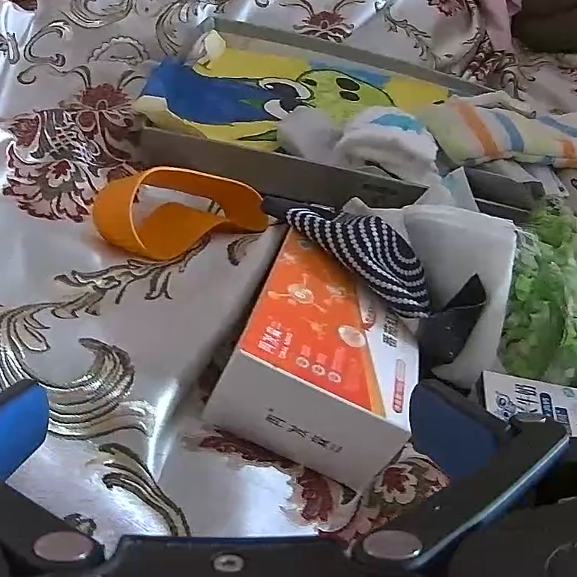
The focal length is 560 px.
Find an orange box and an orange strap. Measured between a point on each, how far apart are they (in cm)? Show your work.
Orange box: pixel (318, 357), depth ≈ 20.5 cm
Orange strap: pixel (170, 213), depth ≈ 31.5 cm
Gap across the image ≈ 9.0 cm
Depth gap = 31.5 − 20.5 = 11.0 cm
Distance = √(gap across the image² + depth gap²) = √(9.0² + 11.0²) = 14.2 cm
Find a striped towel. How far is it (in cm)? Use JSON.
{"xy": [522, 135], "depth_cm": 35.3}
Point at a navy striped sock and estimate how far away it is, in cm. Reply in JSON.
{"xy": [366, 255], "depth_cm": 24.6}
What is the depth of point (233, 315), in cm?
23.8
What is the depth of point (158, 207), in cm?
31.7
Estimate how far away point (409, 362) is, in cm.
22.2
